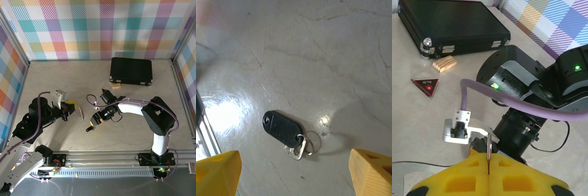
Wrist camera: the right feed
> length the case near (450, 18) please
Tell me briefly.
Best guess, 31.1 centimetres.
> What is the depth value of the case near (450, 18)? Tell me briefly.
56.1 centimetres from the camera.
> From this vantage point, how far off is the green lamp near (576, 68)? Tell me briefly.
24.6 centimetres.
